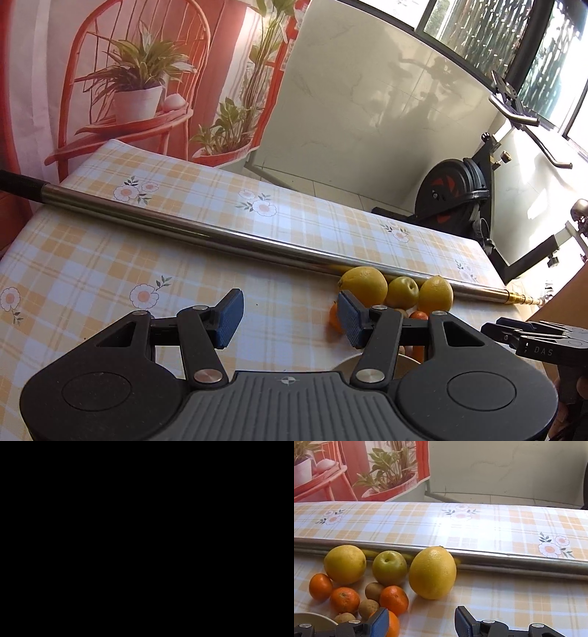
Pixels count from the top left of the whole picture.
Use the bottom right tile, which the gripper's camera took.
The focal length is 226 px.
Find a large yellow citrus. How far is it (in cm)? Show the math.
Pixel: (345, 564)
Endpoints: (336, 546), (355, 582)
Apparent size = sqrt((355 - 336)^2 + (582 - 546)^2) = 41 px
Actual size ≈ 5.6 cm
Depth = focal length * actual size / apparent size = 226 * 5.6 / 41 = 30.9 cm
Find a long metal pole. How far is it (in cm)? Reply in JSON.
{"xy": [492, 560], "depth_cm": 28.4}
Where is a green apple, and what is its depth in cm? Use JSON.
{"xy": [389, 567], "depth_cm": 27.8}
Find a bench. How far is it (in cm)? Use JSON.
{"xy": [542, 604], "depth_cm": 25.0}
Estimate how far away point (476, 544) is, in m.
0.35
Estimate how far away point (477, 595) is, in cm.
27.6
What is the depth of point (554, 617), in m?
0.23
